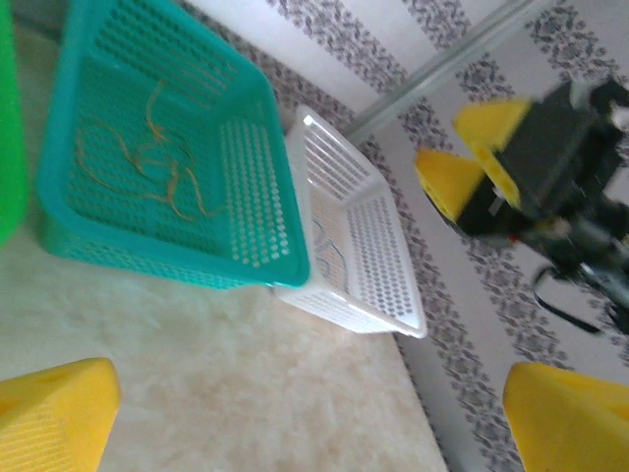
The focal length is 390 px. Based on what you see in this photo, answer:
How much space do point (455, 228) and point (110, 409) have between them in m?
0.30

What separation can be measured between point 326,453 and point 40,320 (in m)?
0.34

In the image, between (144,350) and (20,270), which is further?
(144,350)

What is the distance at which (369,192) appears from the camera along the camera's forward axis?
2.501ft

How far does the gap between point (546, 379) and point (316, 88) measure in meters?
0.72

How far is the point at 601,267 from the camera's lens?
0.830 feet

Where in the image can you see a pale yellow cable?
(174, 181)

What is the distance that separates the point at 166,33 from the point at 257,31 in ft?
0.48

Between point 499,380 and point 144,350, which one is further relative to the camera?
point 499,380

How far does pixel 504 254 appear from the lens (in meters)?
0.69

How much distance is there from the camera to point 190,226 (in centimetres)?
45.9

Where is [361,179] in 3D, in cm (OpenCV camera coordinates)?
(10.3, -11.6, 75.4)

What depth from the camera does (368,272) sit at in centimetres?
68.6

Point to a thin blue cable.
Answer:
(338, 249)

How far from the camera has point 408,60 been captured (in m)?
0.73

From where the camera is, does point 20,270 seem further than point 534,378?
Yes

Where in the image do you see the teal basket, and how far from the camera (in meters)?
(257, 198), 0.486 meters

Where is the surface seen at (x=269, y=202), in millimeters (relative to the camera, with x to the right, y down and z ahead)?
(-46, -45, 472)

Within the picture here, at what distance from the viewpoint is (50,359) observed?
0.960 feet

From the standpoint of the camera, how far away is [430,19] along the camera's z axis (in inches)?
25.97

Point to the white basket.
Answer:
[393, 285]
